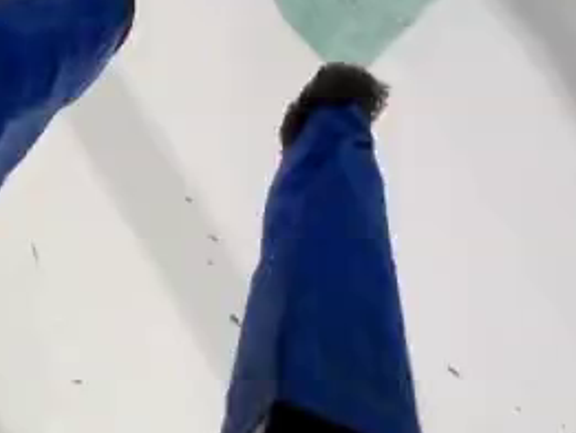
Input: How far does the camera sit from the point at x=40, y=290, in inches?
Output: 14.9 in
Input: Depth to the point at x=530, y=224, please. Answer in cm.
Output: 26.3 cm
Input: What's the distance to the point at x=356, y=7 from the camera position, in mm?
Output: 255 mm
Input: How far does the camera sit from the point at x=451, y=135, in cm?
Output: 26.1 cm
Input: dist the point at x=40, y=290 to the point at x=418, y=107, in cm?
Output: 17.4 cm
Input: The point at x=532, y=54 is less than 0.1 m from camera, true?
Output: No
